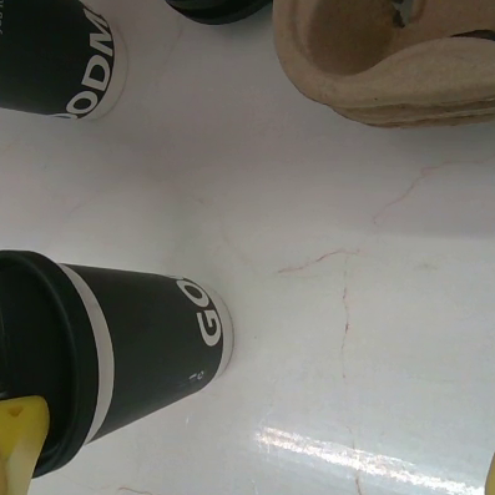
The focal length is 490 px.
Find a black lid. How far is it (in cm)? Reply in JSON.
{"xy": [10, 331], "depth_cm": 15.9}
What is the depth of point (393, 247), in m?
0.213
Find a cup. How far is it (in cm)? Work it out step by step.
Position in the image: (110, 343)
Edge pixels: (58, 467), (92, 268)
Size in the image = √((92 - 58)² + (467 - 268)²) = 202 px
Real size ≈ 7.6 cm
Distance from the camera = focal length · real size / size in the image = 490 · 7.6 / 202 = 18.4 cm
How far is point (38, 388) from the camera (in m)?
0.161
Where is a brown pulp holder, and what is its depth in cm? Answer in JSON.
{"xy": [382, 74], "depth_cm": 14.4}
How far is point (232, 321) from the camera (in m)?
0.264
